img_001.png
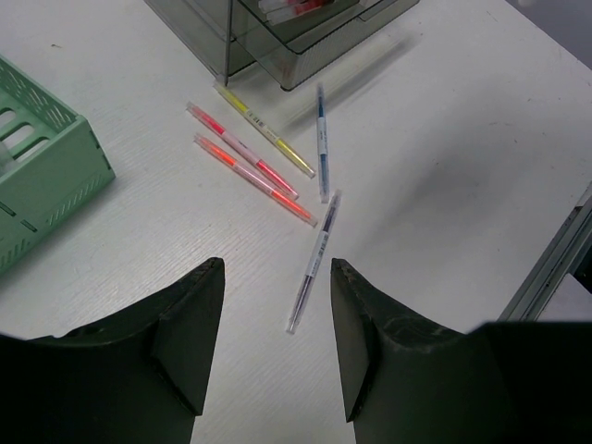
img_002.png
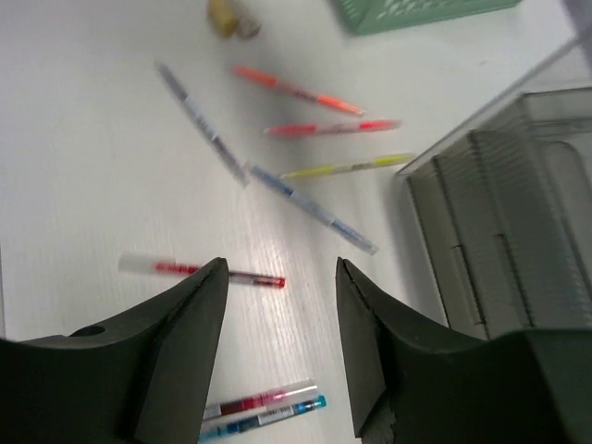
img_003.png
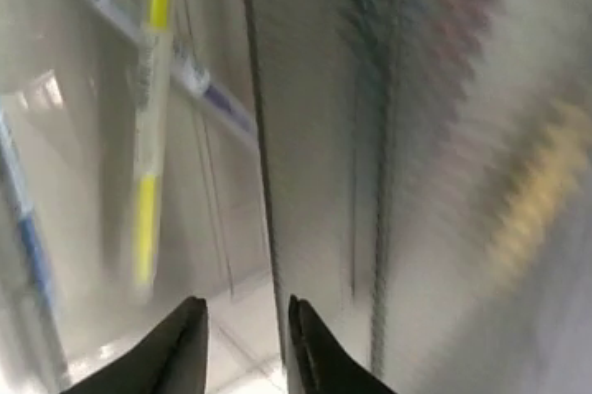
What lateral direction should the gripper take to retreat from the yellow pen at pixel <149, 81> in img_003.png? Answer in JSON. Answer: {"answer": "right"}
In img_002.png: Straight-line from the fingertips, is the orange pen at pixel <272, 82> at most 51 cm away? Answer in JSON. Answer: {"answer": true}
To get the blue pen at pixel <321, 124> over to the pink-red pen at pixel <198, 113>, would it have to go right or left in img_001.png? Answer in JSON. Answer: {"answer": "left"}
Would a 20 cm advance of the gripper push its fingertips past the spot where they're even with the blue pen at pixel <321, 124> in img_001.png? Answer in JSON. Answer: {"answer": false}
